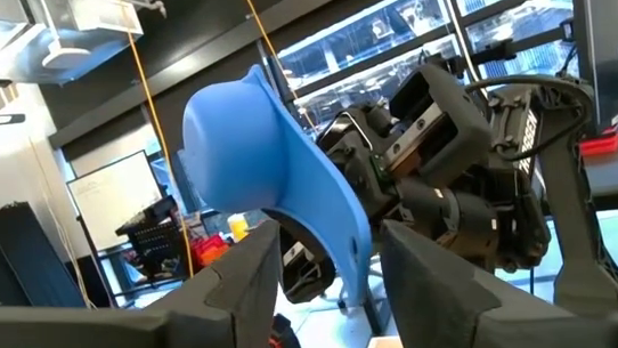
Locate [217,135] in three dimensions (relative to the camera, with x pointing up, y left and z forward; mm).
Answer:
(16, 38, 150)

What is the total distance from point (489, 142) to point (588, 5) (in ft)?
2.170

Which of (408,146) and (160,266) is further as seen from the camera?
(160,266)

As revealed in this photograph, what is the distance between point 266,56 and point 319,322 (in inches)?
90.97

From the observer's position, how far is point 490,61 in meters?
0.989

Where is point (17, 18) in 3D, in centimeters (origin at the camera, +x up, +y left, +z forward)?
(112.3, 211.2, 253.9)

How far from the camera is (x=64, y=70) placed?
3435 mm

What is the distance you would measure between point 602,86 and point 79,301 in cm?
487.5

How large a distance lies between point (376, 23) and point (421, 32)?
0.371 m

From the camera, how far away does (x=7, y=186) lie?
3.768 meters

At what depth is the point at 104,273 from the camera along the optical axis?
425.0 cm

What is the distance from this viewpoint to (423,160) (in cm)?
21.5

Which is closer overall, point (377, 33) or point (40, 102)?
point (377, 33)

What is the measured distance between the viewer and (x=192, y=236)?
233.0 cm

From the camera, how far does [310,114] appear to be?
3451 mm

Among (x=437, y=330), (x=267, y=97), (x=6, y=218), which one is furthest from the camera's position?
(x=6, y=218)

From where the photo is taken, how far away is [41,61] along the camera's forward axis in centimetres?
310.8

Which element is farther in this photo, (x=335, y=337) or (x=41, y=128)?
(x=41, y=128)

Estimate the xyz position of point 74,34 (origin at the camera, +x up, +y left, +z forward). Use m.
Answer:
(1.126, 1.898, 2.864)

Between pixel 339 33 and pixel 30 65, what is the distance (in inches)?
108.49

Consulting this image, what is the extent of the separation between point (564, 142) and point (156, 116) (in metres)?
3.841

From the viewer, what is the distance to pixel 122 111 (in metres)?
3.803

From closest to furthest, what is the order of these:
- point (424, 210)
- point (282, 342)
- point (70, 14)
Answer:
1. point (424, 210)
2. point (282, 342)
3. point (70, 14)
